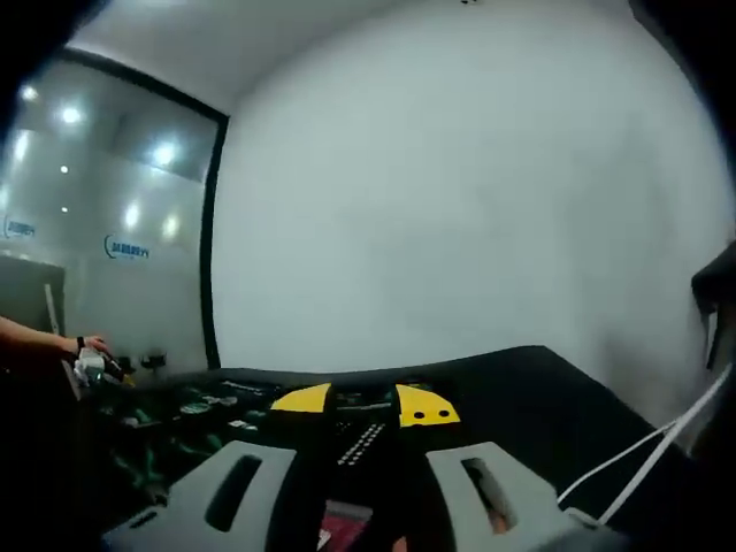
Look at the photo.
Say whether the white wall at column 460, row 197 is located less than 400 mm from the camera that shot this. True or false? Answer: False
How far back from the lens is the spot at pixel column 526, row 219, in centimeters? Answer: 49.5 cm
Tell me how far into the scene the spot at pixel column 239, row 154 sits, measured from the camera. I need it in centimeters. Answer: 104.7 cm
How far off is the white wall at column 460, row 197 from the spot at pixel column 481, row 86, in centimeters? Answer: 43.3 cm
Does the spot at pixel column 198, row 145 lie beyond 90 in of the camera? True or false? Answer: False
